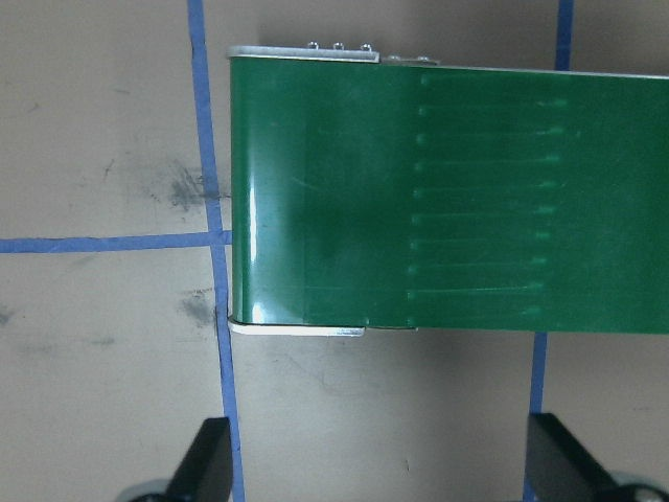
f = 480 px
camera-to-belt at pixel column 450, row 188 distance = 27.6 cm.
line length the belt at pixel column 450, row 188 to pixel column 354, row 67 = 8.5 cm.
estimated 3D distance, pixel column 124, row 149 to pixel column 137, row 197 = 3.4 cm.
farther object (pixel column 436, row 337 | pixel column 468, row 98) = Pixel column 436, row 337.
